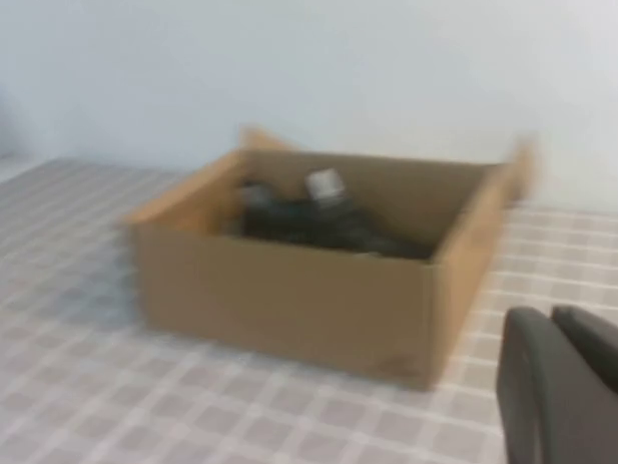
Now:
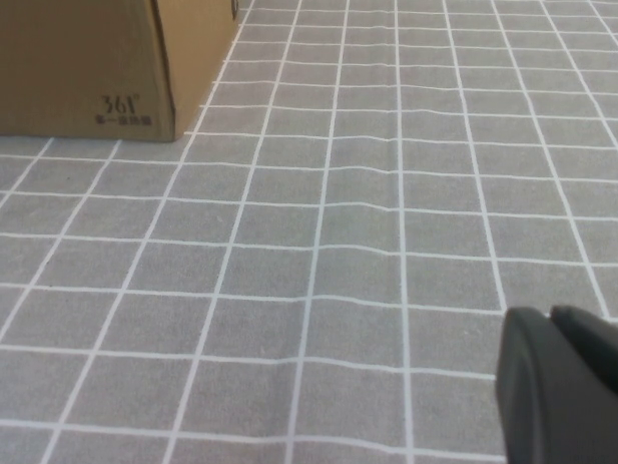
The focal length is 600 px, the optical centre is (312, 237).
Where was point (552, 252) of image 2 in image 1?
out of view
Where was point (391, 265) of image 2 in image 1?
out of view
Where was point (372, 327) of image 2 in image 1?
out of view
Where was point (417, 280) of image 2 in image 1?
out of view
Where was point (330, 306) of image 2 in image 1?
out of view
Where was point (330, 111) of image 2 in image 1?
hidden
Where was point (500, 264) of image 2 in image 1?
out of view
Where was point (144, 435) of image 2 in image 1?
out of view
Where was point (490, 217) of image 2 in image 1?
out of view
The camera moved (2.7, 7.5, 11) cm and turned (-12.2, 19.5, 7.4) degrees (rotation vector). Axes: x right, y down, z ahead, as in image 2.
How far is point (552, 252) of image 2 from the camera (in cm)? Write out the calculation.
In image 1: out of view, so can't triangulate
Estimated depth: about 33.3 cm
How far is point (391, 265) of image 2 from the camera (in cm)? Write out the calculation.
In image 1: out of view, so can't triangulate
Estimated depth: about 32.4 cm
